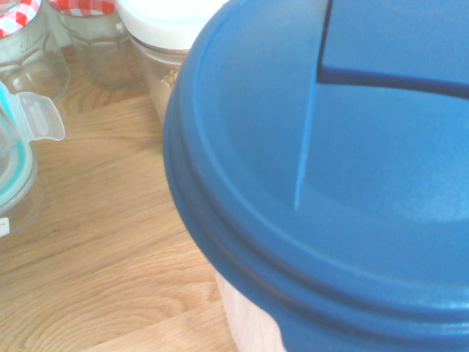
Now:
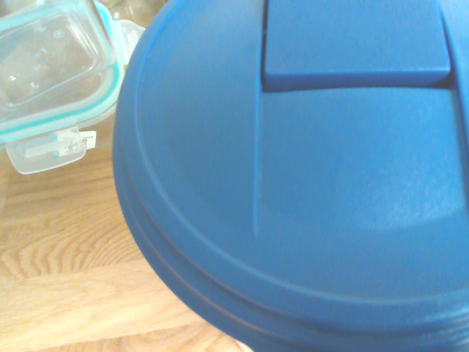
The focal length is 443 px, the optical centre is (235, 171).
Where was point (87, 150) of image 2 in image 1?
[2, 237]
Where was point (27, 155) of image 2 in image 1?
out of view
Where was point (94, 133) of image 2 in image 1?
[6, 219]
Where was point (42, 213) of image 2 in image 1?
out of view
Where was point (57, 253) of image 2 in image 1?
out of view
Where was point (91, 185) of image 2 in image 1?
[12, 276]
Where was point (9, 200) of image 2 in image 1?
out of view
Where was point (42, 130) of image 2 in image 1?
out of view
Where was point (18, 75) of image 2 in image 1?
out of view
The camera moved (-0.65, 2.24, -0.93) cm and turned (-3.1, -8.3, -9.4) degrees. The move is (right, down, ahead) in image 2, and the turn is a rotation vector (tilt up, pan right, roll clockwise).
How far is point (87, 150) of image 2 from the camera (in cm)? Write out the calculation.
Same point in image 1: (2, 237)
Lens distortion: small
Corrected for the turn = (2, 237) rotated by (3.1, 8.3, 9.4) degrees = (74, 178)
Parallax in y = 178 − 150 = 28 px
Pixels from centre = 178 − 171 = 7 px
Depth = (focal length × move down − pixels from centre × move ahead) / parallax = (443 × 2.24 − 7 × (-0.93)) / 28 = (992.32 − (-6.51)) / 28 = 998.83 / 28 = 35.7 cm
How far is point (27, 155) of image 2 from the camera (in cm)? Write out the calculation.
Same point in image 1: out of view, so can't triangulate
Depth by eye ≈ 31.4 cm
